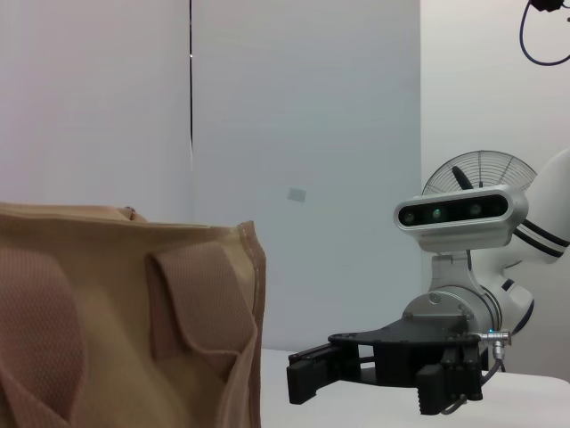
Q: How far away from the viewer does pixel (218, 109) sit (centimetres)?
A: 100.4
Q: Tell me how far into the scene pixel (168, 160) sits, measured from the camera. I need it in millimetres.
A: 960
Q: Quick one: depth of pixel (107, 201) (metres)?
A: 0.806
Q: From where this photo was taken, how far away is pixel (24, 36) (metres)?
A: 0.661
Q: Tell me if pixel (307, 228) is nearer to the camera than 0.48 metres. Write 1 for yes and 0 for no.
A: 0
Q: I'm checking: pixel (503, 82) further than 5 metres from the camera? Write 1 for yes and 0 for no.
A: 0
